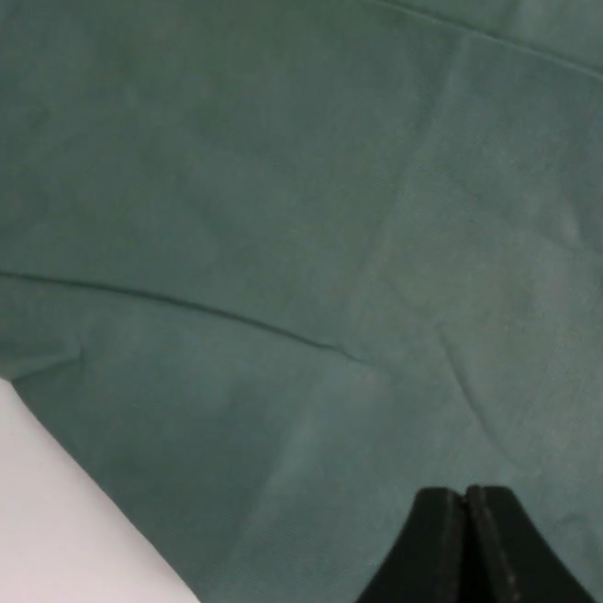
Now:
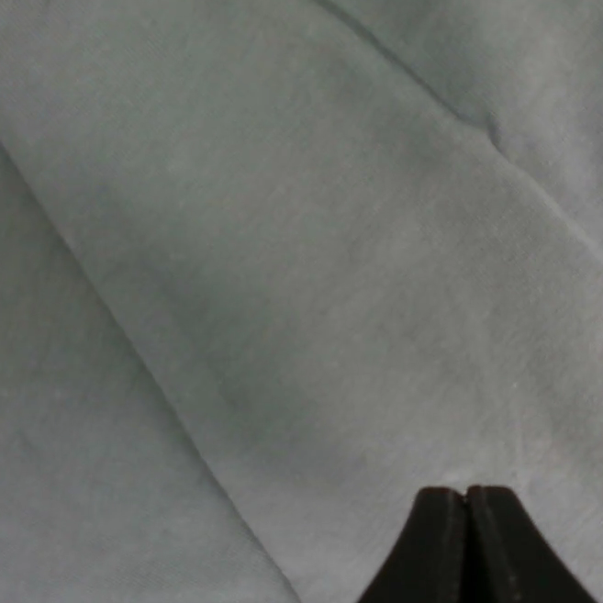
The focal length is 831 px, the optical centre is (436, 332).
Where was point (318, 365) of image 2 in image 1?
[286, 487]
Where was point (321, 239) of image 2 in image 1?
[283, 407]
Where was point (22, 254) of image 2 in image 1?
[103, 444]
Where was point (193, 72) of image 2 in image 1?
[204, 323]
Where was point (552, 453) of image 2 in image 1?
hidden
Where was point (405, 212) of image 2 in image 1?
[331, 384]
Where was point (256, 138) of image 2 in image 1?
[242, 354]
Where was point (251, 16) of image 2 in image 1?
[237, 289]
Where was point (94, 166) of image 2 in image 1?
[147, 384]
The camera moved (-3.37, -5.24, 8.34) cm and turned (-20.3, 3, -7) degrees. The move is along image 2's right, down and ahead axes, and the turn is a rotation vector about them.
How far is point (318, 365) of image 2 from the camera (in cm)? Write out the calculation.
In image 1: (286, 487)
Lens distortion: small
Corrected for the turn = (286, 487) rotated by (20.3, -3, 7) degrees = (240, 168)
Parallax in y = 168 - 365 = -197 px
Pixels from centre = 168 - 332 = -164 px
Depth = (focal length × move down - pixels from centre × move ahead) / parallax = (831 × (-5.24) - (-164) × 8.34) / (-197) = (-4354.44 - (-1367.76)) / (-197) = -2986.68 / (-197) = 15.2 cm
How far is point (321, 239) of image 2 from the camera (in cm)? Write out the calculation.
In image 1: (283, 407)
Lens distortion: small
Corrected for the turn = (283, 407) rotated by (20.3, -3, 7) degrees = (241, 83)
Parallax in y = 83 - 239 = -156 px
Pixels from centre = 83 - 332 = -249 px
Depth = (focal length × move down - pixels from centre × move ahead) / parallax = (831 × (-5.24) - (-249) × 8.34) / (-156) = (-4354.44 - (-2076.66)) / (-156) = -2277.78 / (-156) = 14.6 cm
